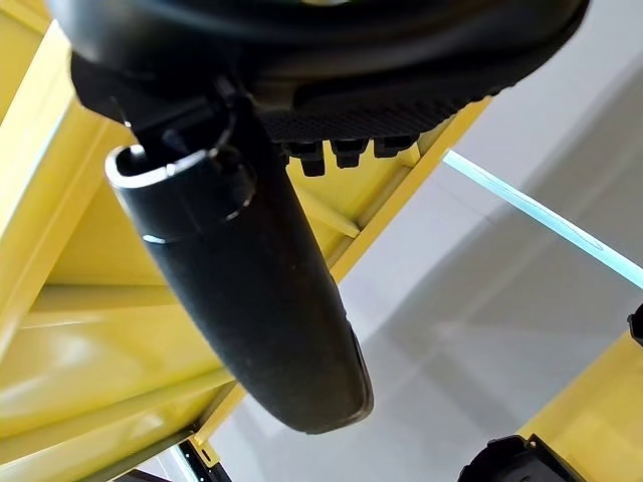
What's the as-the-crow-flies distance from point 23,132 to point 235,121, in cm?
11.6
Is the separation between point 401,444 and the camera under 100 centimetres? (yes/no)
Yes.
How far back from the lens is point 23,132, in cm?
11.3
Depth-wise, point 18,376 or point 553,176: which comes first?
point 18,376
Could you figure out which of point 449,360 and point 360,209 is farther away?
point 449,360
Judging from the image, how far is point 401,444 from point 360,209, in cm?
60.3
